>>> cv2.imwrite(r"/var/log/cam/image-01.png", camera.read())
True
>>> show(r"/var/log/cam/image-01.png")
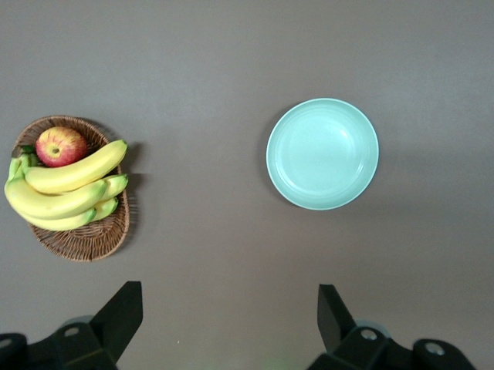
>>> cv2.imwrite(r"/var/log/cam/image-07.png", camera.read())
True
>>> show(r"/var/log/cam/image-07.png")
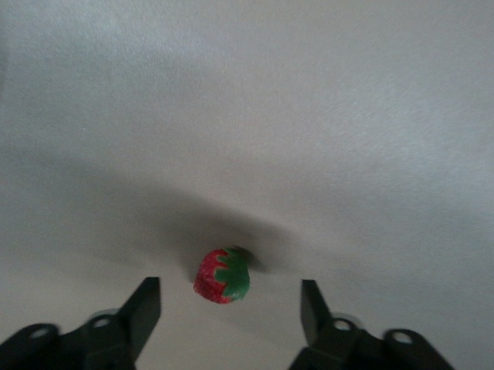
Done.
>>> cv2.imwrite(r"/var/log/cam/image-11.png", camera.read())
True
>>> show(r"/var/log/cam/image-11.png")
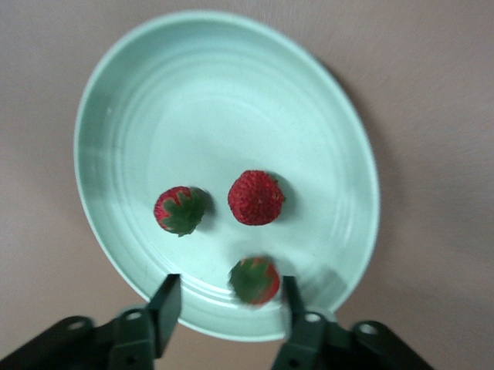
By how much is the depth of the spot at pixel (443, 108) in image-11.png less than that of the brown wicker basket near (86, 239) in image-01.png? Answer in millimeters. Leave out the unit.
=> 455
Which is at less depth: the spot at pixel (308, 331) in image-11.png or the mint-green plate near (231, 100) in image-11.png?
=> spot at pixel (308, 331) in image-11.png
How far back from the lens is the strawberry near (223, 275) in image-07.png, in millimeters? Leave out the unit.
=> 164
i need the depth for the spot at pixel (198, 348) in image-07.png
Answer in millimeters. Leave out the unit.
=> 202
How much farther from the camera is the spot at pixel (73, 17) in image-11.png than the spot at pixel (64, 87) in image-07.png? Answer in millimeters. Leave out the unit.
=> 48
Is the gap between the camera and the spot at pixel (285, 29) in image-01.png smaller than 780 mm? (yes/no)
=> yes
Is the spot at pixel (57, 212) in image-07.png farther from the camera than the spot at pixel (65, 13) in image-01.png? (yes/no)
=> no
